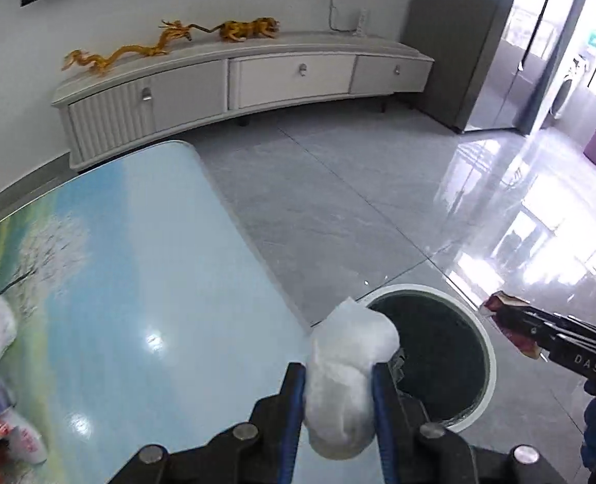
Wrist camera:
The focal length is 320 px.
- white TV cabinet (x, y): x=241, y=82
- table pixel: x=138, y=313
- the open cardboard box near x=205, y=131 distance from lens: Not visible.
- the round white trash bin near x=485, y=344–the spot at pixel x=224, y=309 distance: 41 cm.
- distance between the spot at pixel x=181, y=275 and the spot at pixel x=304, y=166: 100 cm.
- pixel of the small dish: No small dish in this image.
